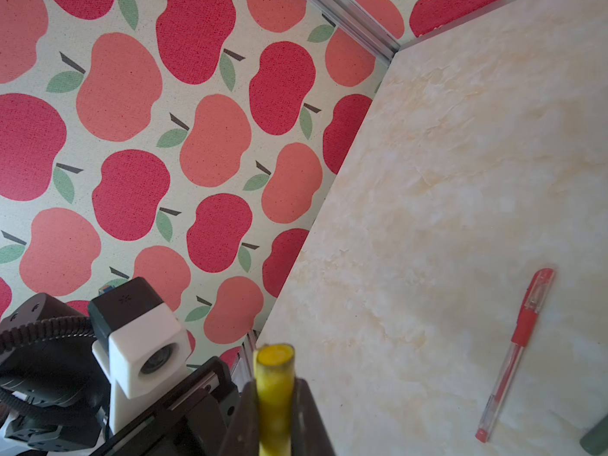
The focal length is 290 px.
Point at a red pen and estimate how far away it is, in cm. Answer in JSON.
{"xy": [542, 280], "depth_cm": 25.7}
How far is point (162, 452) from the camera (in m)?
0.15
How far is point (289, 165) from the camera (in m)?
0.69
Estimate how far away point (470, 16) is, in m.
0.48
